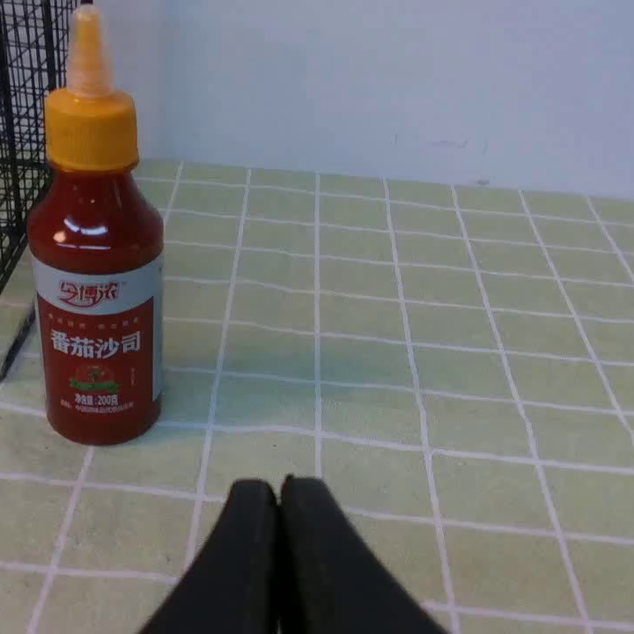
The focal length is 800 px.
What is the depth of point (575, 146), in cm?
58.4
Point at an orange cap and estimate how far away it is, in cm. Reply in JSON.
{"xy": [89, 108], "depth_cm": 27.3}
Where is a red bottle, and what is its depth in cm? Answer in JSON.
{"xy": [92, 221], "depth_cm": 28.5}
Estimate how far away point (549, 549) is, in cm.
31.8
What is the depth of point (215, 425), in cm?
35.9
